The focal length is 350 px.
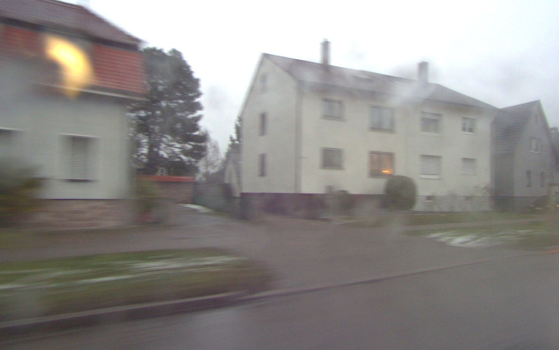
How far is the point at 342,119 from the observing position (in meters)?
20.8

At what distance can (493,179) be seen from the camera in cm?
2883

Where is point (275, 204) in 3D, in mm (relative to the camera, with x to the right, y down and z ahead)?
(-226, 1763, 21595)

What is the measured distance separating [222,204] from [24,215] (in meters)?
11.0

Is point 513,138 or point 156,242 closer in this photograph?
point 156,242

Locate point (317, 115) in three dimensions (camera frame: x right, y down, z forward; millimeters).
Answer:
(2196, -3281, 20159)

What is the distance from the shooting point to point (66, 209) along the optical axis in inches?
455

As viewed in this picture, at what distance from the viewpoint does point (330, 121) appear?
20.5 meters

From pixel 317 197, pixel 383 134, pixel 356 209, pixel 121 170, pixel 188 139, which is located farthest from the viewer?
pixel 188 139

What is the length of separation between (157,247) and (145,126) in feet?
102

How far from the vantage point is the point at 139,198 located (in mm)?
13224

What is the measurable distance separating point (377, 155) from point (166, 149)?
2520 cm

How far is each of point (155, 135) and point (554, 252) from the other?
38.8 metres

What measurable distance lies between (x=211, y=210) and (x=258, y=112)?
7944mm

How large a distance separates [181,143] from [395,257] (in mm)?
35836

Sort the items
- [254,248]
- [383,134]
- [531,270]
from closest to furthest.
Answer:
[531,270] < [254,248] < [383,134]

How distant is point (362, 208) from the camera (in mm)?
18383

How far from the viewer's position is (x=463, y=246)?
971 cm

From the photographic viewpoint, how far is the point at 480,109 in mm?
25347

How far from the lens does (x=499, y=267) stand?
7052 mm

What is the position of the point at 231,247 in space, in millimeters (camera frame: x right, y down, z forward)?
(-1202, 1740, 8639)

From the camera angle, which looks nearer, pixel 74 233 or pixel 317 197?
pixel 74 233

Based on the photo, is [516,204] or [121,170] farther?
[516,204]
